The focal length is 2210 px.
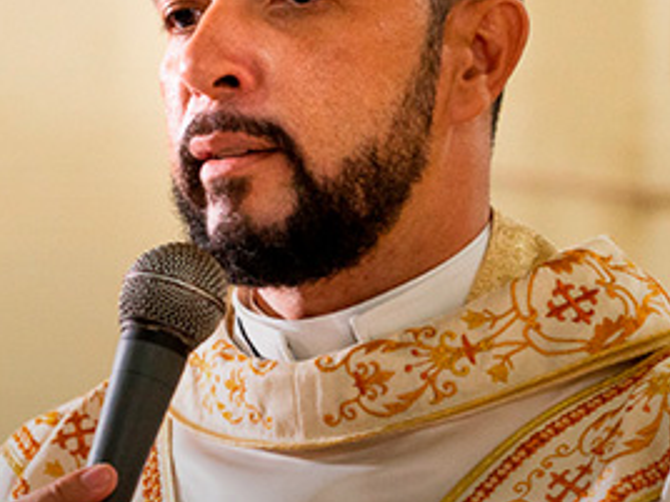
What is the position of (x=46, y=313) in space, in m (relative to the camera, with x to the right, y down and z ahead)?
(-0.67, 0.14, 5.09)

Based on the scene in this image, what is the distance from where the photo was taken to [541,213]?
502 centimetres

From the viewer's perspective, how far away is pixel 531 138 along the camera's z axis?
198 inches

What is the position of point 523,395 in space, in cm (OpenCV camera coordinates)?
(16, 12, 185)

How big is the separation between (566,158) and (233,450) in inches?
130

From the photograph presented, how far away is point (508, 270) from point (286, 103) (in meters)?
0.29

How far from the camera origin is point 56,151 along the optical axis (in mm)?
5161

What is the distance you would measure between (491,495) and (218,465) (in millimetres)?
252

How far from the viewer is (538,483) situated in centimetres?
181

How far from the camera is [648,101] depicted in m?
5.44

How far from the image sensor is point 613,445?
1.79 m

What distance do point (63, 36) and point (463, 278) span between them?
3391mm

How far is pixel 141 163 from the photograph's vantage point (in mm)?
4912

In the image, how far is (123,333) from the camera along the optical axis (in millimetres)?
1604

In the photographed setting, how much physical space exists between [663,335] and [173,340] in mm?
478

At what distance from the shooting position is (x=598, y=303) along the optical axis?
1880mm

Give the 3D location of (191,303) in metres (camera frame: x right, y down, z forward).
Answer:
(-0.11, 0.04, 1.62)
